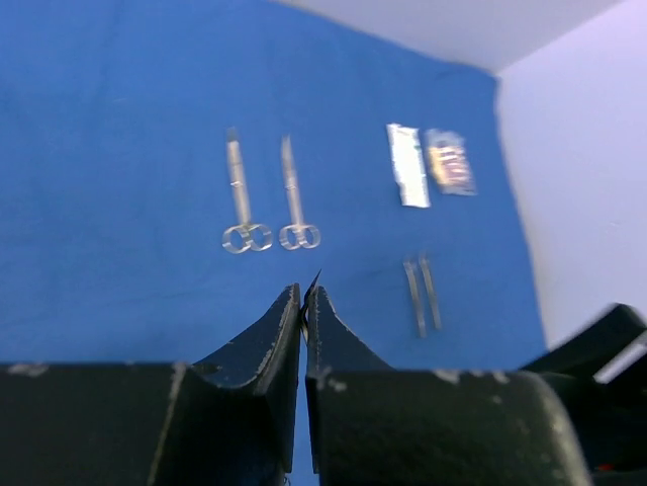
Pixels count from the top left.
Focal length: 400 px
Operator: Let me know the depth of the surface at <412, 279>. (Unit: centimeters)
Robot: 56.1 cm
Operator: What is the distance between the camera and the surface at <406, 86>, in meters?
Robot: 0.643 m
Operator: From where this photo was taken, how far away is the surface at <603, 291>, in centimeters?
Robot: 73.6 cm
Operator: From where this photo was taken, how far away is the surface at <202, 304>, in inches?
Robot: 14.9 in
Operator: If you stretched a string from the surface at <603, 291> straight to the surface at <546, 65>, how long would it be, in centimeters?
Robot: 44.8 cm
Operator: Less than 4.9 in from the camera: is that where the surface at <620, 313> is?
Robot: nope
